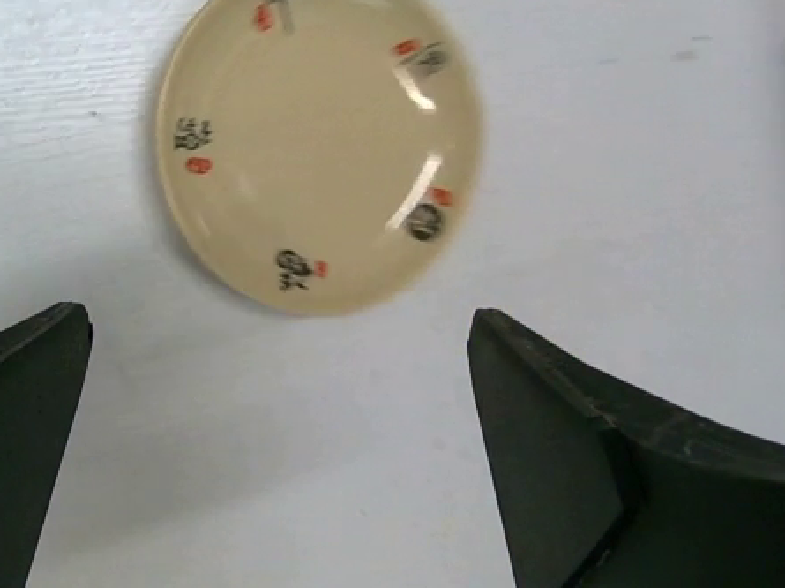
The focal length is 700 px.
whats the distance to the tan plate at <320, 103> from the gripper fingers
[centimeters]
17.9 centimeters
